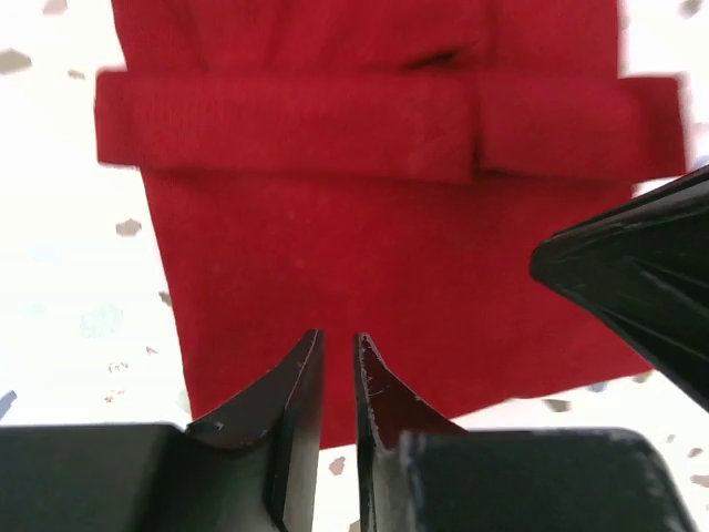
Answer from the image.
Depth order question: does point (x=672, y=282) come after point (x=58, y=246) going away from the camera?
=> No.
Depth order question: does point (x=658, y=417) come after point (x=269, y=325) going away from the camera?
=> Yes.
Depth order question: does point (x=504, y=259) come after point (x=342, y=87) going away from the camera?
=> Yes.
